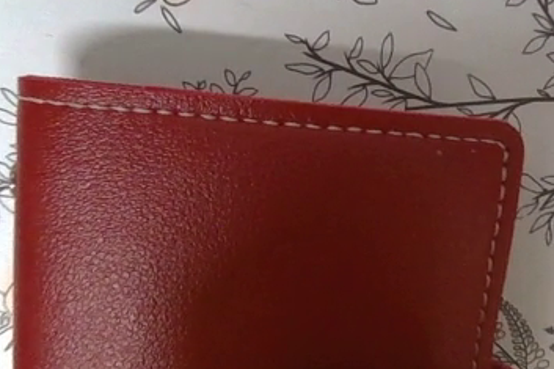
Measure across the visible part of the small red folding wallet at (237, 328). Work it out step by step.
Real span ≈ 7.5 cm
Edges: (16, 309), (491, 351)
Apparent span = sqrt((491 - 16)^2 + (351 - 309)^2) = 477 px
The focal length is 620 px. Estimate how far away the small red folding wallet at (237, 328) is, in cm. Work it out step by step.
Distance from the camera = focal length * real span / apparent span = 620 * 7.5 / 477 = 9.7 cm
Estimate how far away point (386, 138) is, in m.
0.094
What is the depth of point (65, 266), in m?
0.092
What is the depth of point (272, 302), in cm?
9.5
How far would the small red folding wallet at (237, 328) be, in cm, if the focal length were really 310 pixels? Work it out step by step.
Distance from the camera = focal length * real span / apparent span = 310 * 7.5 / 477 = 4.9 cm
